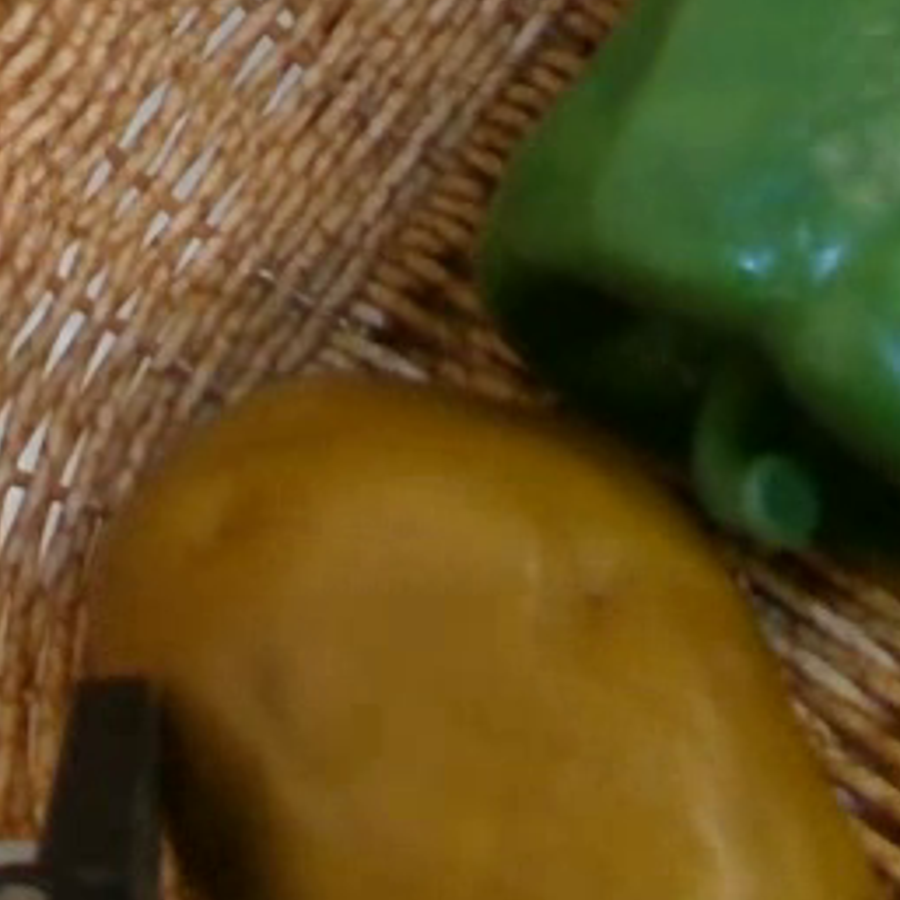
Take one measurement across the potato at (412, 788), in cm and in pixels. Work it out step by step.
Real size: about 5.6 cm
Edges: (184, 871), (776, 656)
Size in the image = sqrt((776 - 184)^2 + (871 - 656)^2) = 630 px
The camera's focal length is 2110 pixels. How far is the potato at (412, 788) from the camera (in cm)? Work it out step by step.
Distance from the camera = focal length * real size / size in the image = 2110 * 5.6 / 630 = 18.8 cm
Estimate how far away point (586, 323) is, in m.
0.20
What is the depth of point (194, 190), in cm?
23.3
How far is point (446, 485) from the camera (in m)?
0.19
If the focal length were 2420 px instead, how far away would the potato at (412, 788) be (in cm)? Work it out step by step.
Distance from the camera = focal length * real size / size in the image = 2420 * 5.6 / 630 = 21.5 cm
